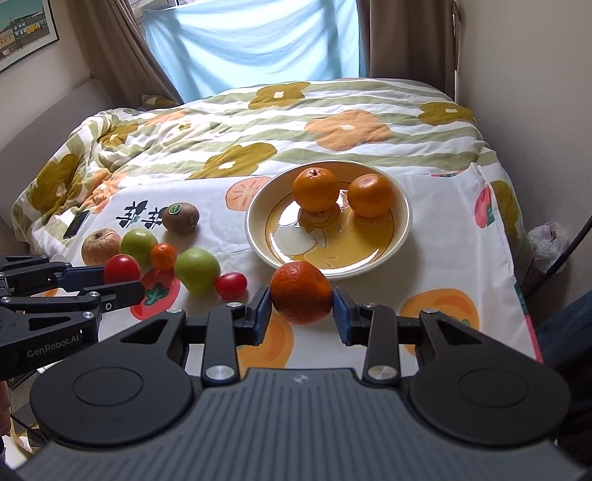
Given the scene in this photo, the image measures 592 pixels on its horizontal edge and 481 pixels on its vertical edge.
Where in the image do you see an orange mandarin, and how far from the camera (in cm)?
[300, 292], 13.0 cm

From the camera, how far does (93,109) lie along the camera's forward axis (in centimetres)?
123.4

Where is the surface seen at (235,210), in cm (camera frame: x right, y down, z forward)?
(-9.4, -2.5, 40.0)

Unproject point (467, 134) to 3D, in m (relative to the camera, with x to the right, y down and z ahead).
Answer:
(0.526, -0.290, 0.711)

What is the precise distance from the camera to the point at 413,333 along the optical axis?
85 mm

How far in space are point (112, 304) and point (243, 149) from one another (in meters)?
0.80

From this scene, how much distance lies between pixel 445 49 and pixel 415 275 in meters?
1.36

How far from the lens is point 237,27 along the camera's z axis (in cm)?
126.3

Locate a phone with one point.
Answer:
(76, 225)

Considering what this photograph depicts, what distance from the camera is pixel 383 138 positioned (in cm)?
81.0

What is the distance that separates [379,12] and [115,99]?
171.4 cm

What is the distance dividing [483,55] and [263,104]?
1011 mm

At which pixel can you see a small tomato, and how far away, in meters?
(231, 285), 0.286 meters

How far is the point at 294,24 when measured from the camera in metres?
1.25

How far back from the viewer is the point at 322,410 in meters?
0.05

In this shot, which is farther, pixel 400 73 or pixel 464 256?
pixel 400 73

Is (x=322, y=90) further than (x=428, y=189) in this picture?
Yes

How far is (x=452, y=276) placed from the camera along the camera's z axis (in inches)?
10.65

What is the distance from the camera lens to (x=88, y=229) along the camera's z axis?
1.416ft

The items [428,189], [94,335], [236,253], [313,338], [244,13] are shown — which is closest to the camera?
[94,335]

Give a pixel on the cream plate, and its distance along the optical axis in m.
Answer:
(403, 229), 0.292 m
